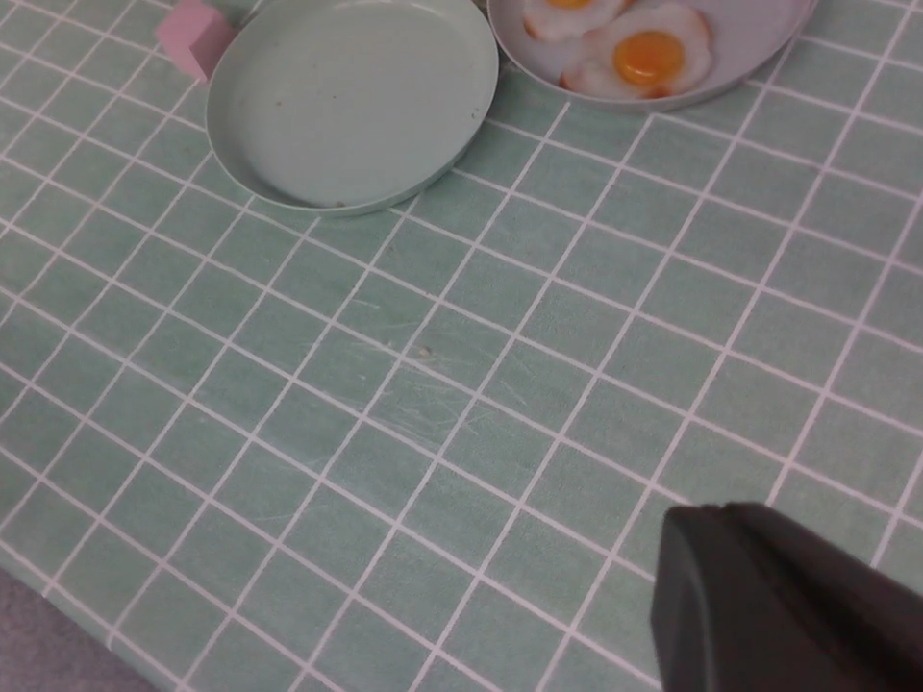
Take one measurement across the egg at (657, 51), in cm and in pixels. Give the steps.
Actual size ≈ 8.3 cm
Edge pixels: (564, 68), (710, 42)
Apparent size = sqrt((710 - 564)^2 + (68 - 42)^2) = 148 px
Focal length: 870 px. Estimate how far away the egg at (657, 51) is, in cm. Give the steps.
Distance = focal length * actual size / apparent size = 870 * 8.3 / 148 = 48.8 cm
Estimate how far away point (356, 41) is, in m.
0.581
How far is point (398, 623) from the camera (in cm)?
42.2
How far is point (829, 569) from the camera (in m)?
0.094
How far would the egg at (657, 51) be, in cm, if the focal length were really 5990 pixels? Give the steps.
Distance = focal length * actual size / apparent size = 5990 * 8.3 / 148 = 335.9 cm
